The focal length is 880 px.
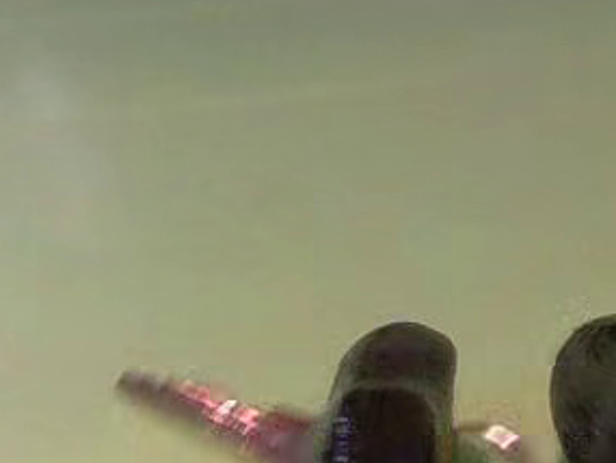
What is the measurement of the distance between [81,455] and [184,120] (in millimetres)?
101

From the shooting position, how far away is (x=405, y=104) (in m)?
0.212

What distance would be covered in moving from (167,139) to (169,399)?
0.083 metres

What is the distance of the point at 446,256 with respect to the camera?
0.161m

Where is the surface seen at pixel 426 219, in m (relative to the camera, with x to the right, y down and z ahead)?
(0.023, -0.002, 0.171)

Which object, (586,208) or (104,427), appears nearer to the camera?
(104,427)

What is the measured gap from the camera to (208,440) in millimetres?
129

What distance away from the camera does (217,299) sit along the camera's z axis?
0.156 meters

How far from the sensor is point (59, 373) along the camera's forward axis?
145 mm

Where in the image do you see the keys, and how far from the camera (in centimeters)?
[225, 412], 13.4 centimeters

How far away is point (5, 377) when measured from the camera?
5.74 inches

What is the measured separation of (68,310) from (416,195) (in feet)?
0.228

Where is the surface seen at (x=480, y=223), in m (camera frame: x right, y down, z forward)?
(0.034, -0.001, 0.169)

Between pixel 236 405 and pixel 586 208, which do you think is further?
pixel 586 208

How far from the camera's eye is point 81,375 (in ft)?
0.473

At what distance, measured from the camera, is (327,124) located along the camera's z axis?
20.7 cm

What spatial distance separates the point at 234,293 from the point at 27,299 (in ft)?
0.118
